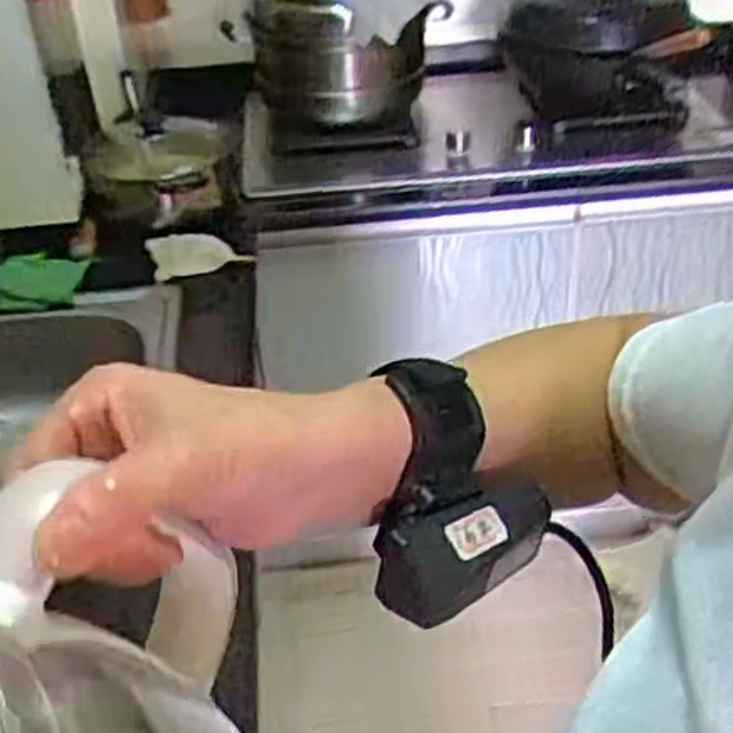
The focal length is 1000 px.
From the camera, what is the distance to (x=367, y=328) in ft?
4.88

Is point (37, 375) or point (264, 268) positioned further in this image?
point (264, 268)

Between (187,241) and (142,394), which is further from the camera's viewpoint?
(187,241)

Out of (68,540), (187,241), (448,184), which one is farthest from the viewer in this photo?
(448,184)

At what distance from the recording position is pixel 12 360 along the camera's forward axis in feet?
3.91

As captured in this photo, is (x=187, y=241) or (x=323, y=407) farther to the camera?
(x=187, y=241)

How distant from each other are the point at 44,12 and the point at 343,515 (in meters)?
1.26

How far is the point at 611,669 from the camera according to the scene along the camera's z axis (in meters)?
0.31

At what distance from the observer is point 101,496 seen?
0.27m

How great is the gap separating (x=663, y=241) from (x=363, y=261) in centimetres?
44.5

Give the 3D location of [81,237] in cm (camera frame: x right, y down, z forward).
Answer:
(-36.3, -16.3, 128.8)

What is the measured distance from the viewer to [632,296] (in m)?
1.52

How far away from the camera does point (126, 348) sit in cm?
123.6

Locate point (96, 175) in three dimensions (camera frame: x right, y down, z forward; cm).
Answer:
(-35.6, -25.1, 133.9)

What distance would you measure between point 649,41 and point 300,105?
0.54m

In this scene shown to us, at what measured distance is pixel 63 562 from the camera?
267mm

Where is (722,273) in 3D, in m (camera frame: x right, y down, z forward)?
(0.533, -0.139, 1.515)

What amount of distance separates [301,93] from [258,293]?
12.99 inches

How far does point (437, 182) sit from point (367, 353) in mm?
271

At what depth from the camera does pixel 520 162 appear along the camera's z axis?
4.891 feet

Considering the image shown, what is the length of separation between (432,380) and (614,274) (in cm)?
119.0

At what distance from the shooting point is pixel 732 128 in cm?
151.7

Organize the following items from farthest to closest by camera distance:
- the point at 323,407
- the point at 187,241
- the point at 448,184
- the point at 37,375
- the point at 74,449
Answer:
the point at 448,184, the point at 187,241, the point at 37,375, the point at 323,407, the point at 74,449
